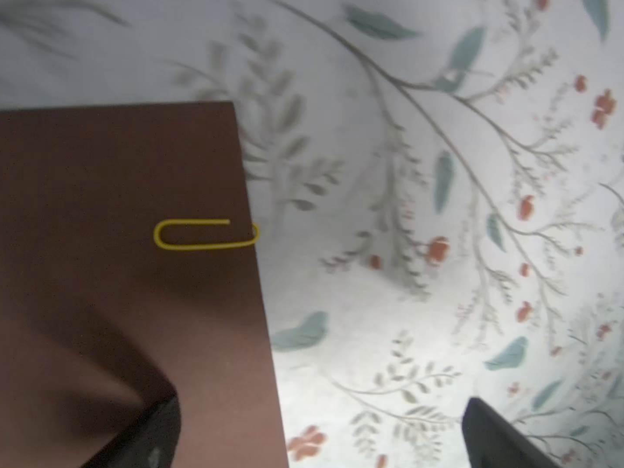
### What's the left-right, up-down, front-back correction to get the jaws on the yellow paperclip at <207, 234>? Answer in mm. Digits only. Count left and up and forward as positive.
+33, +51, +18

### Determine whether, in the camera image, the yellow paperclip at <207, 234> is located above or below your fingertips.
above

